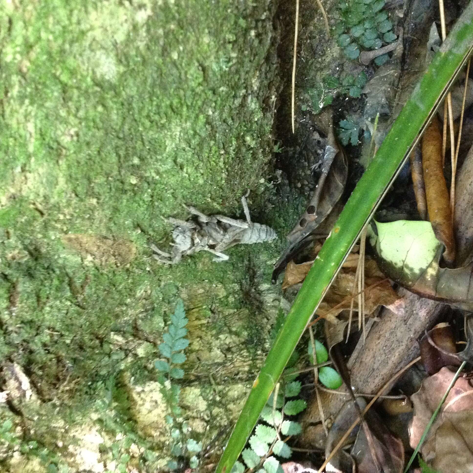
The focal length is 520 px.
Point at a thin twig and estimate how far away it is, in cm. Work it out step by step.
Pixel: (458, 148)
Endpoints: (452, 222), (468, 60)
Apparent size = sqrt((468 - 452)^2 + (222 - 60)^2) = 163 px
Actual size: about 5.2 cm
Distance from the camera = focal length * actual size / apparent size = 520 * 5.2 / 163 = 16.6 cm
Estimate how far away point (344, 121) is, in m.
0.185
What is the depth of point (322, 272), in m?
0.155
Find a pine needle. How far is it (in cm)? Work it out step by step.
Pixel: (316, 381)
Endpoints: (310, 327), (326, 435)
Apparent size = sqrt((326 - 310)^2 + (435 - 327)^2) = 109 px
Actual size: about 4.1 cm
Distance from the camera = focal length * actual size / apparent size = 520 * 4.1 / 109 = 19.6 cm
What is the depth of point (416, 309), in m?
0.178
